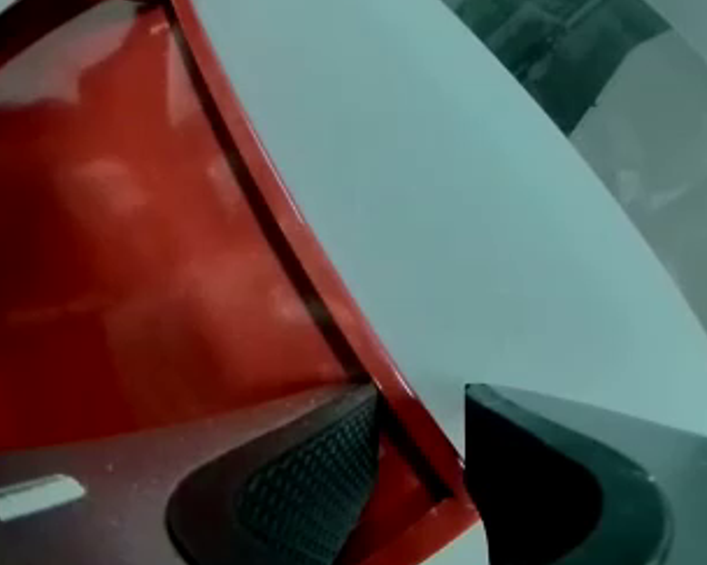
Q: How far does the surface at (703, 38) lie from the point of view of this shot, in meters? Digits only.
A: 0.052
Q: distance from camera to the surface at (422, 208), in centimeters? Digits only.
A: 11.0
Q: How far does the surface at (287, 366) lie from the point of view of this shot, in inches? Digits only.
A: 4.9
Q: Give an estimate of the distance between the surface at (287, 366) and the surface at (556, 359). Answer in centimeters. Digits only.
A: 8.7
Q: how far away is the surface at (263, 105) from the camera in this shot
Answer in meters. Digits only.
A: 0.134
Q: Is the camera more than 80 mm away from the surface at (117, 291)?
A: Yep.
